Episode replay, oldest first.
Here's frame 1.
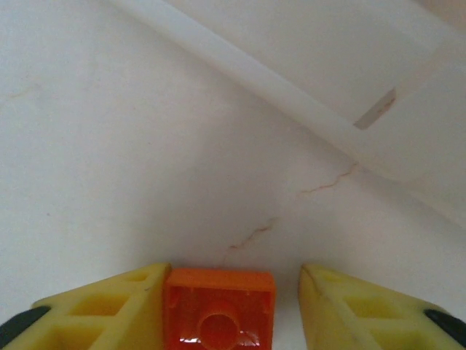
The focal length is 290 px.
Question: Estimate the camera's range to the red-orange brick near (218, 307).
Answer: 8.3 cm.

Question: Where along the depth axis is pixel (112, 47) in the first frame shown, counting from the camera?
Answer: 8.7 cm.

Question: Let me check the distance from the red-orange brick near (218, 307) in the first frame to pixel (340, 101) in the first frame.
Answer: 7.1 cm.

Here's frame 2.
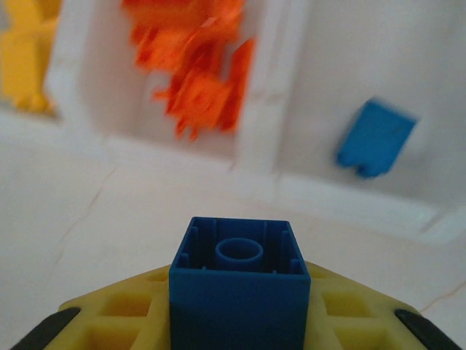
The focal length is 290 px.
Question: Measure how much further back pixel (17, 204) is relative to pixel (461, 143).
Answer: 10.4 cm.

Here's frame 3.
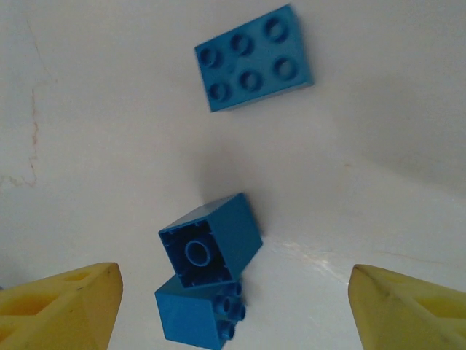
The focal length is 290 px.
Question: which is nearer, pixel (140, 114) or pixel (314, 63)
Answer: Pixel (314, 63).

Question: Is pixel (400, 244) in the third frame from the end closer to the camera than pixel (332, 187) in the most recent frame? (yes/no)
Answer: Yes.

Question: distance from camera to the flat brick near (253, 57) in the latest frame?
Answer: 12.3 cm.

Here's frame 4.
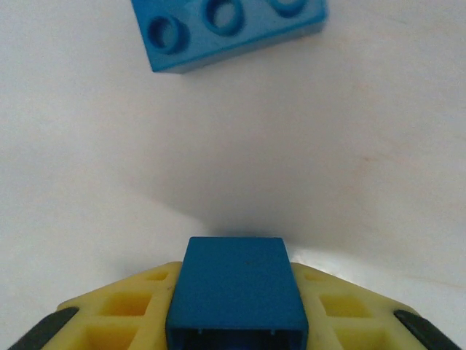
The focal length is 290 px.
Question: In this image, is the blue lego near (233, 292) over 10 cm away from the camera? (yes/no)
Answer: No.

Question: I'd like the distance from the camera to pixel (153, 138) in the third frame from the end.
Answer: 23.4 cm.

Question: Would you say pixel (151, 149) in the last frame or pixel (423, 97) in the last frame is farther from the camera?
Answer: Pixel (151, 149) in the last frame.

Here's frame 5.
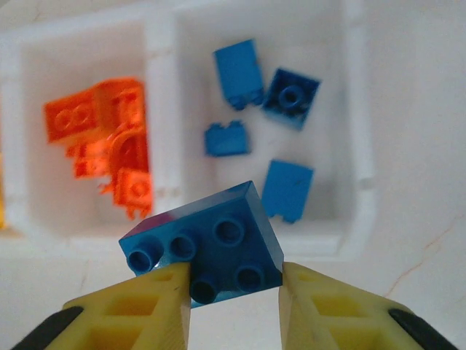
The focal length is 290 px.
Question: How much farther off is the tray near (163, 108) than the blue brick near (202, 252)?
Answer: 8.7 cm.

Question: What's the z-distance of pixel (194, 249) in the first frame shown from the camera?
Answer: 9.3 cm.

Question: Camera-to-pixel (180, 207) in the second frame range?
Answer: 23.2 cm.

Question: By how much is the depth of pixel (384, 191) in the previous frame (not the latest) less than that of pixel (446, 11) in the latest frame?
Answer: 12.1 cm.

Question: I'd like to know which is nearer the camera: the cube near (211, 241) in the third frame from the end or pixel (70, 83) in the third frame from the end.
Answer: The cube near (211, 241) in the third frame from the end.

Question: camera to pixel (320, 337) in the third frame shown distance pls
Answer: 16.0 cm.

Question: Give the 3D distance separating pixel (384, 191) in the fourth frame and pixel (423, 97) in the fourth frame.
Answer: 3.0 cm.

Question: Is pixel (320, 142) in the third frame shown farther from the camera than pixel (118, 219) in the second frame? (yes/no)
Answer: No.

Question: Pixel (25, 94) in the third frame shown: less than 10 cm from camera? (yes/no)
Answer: No.

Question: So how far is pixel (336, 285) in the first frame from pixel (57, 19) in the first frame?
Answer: 11.3 cm.

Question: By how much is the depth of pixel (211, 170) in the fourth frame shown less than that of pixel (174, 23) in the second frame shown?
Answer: 7.7 cm.

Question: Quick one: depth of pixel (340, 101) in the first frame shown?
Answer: 8.6 cm.

